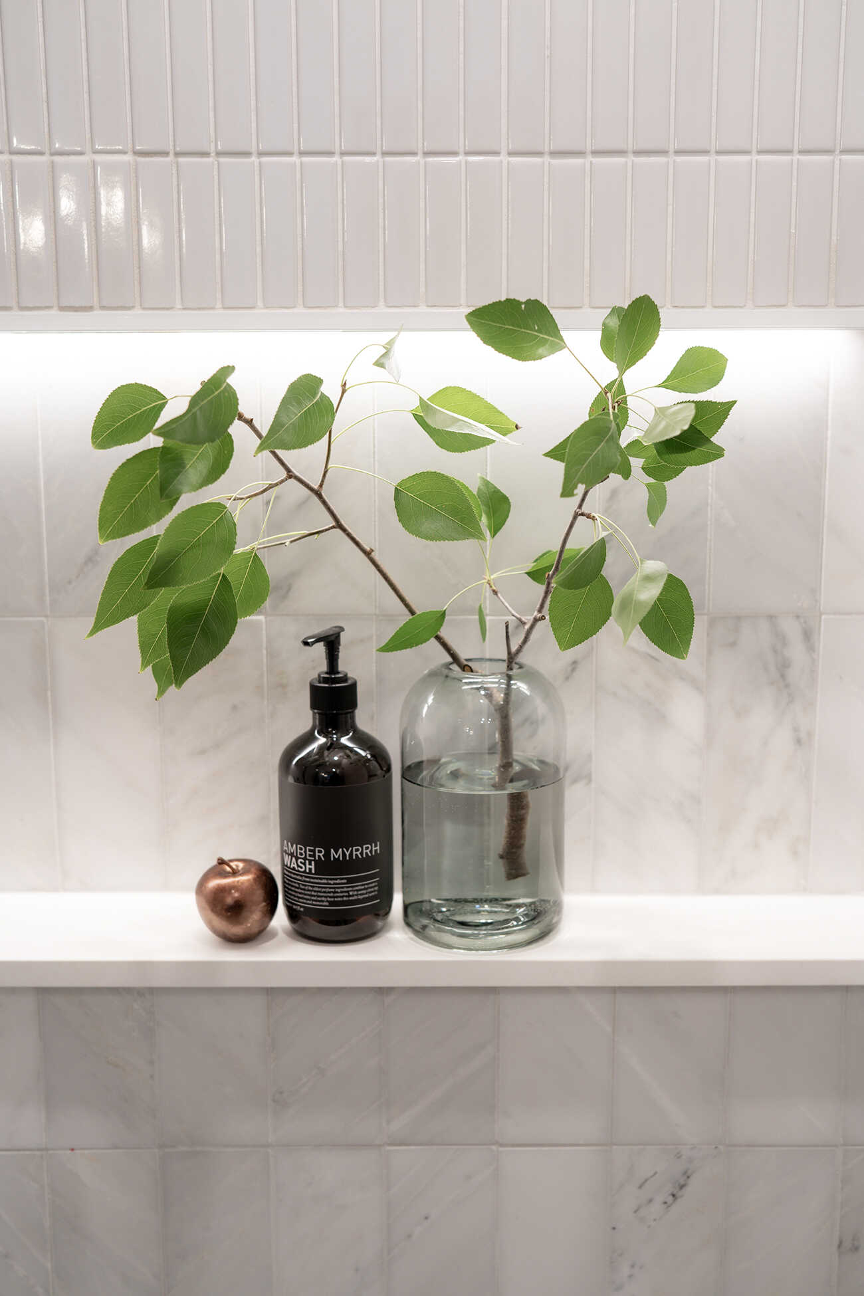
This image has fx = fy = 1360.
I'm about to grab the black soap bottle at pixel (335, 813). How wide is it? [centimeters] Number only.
7.4

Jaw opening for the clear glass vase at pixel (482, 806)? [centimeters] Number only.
10.8

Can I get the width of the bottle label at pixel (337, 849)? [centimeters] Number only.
7.3

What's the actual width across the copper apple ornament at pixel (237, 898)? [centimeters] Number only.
5.5

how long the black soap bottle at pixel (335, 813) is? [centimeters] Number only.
21.0

